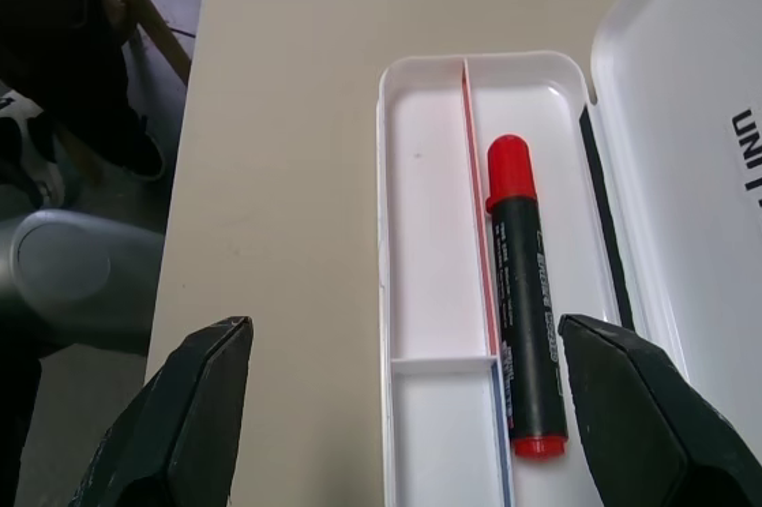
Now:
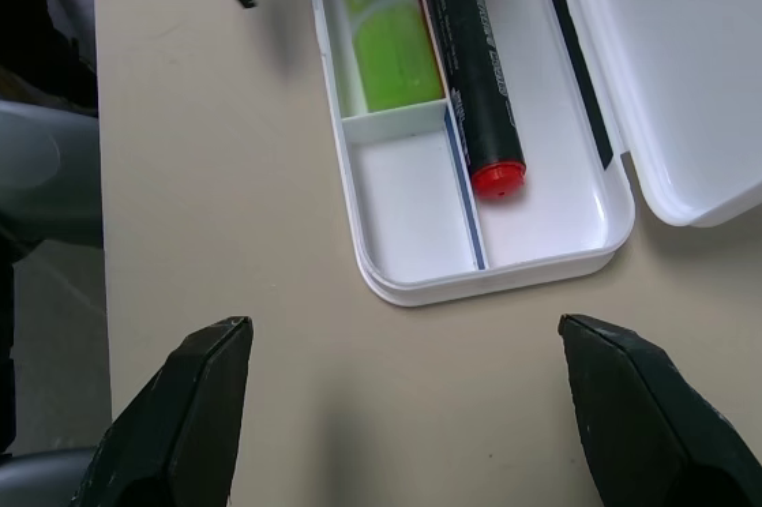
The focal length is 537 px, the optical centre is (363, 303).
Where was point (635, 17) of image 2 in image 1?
[688, 309]
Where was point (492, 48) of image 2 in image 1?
[546, 309]
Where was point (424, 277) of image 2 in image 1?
out of view
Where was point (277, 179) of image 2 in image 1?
[319, 389]
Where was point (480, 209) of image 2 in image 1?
[515, 466]
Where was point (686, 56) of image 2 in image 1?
[737, 374]
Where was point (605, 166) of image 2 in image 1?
hidden
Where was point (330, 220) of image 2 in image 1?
[365, 443]
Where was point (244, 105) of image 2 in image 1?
[298, 306]
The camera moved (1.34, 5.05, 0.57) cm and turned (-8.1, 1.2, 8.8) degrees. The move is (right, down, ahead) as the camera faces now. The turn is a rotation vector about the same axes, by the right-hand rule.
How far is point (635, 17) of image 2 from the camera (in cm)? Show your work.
Same point in image 1: (688, 309)
Lens distortion: small
With the camera's turn undone = (688, 309) rotated by (8.1, -1.2, -8.8) degrees = (669, 184)
Parallax in y = 184 - 17 = 167 px
Pixels from centre = 184 - 303 = -119 px
Depth = (focal length * move down - pixels from centre * move ahead) / parallax = (537 * 5.05 - (-119) * 0.57) / 167 = (2711.85 - (-67.83)) / 167 = 2779.68 / 167 = 16.6 cm
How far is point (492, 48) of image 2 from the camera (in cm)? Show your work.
Same point in image 1: (546, 309)
Lens distortion: small
With the camera's turn undone = (546, 309) rotated by (8.1, -1.2, -8.8) degrees = (529, 206)
Parallax in y = 206 - 48 = 158 px
Pixels from centre = 206 - 303 = -97 px
Depth = (focal length * move down - pixels from centre * move ahead) / parallax = (537 * 5.05 - (-97) * 0.57) / 158 = (2711.85 - (-55.29)) / 158 = 2767.14 / 158 = 17.5 cm
